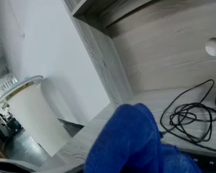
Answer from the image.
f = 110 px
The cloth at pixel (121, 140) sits 7 cm from the camera.
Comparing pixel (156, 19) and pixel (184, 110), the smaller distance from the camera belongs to pixel (184, 110).
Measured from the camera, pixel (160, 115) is 25 cm away.
